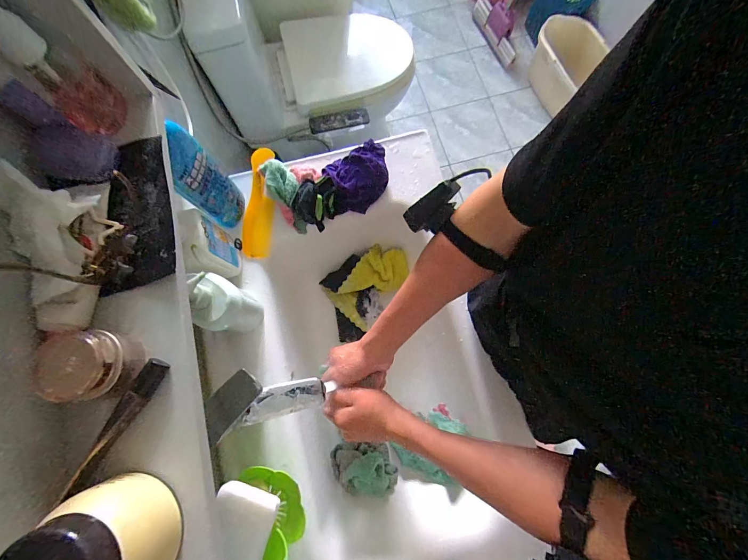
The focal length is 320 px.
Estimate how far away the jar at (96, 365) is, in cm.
23.9
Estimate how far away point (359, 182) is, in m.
0.538
